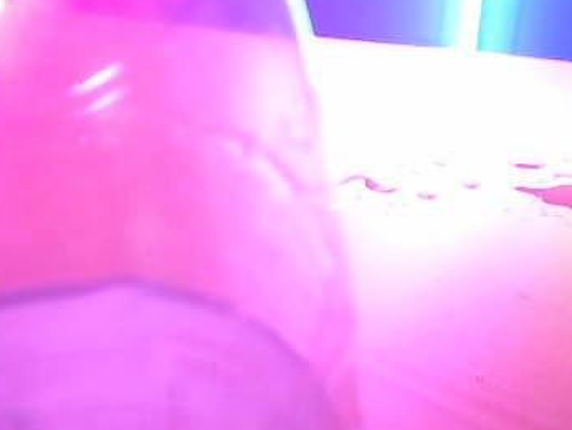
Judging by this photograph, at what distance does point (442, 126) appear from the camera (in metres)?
0.461

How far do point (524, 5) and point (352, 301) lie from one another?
152.4 centimetres

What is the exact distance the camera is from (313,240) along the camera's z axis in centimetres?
35.7

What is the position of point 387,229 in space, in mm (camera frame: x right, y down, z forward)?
(47, 7, 362)

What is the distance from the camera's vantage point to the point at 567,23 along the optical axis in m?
1.656

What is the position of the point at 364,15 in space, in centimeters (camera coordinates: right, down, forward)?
(18.5, -47.7, 186.0)

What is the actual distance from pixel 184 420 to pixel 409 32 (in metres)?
1.679

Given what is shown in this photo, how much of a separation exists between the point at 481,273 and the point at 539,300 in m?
0.026

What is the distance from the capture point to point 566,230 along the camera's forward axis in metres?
0.356

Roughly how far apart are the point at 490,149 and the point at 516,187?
1.78 inches

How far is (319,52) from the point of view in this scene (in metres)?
0.595

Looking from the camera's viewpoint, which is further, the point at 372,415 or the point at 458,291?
the point at 458,291

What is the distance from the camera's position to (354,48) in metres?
0.600

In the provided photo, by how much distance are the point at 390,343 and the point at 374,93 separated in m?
0.259

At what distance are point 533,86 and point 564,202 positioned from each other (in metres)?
0.156

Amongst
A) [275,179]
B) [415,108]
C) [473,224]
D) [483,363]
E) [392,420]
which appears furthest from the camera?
[415,108]

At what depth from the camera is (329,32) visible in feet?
6.315

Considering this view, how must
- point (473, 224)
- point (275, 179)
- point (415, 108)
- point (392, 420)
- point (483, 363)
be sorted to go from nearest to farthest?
point (392, 420) → point (483, 363) → point (473, 224) → point (275, 179) → point (415, 108)

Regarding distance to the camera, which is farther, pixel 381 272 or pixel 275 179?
pixel 275 179

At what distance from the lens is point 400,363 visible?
279 mm

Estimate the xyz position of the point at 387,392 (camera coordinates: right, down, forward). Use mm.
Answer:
(35, 62, 265)

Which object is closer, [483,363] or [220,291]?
[483,363]

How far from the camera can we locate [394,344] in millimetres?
288
